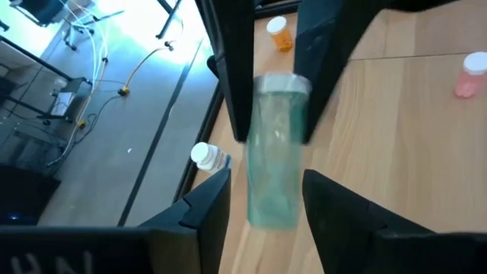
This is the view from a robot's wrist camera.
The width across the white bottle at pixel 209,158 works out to 5.1 cm.
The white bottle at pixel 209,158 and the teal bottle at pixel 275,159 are 35.4 cm apart.
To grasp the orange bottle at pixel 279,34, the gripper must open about 4.0 cm.
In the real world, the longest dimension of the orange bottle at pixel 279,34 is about 7.6 cm.
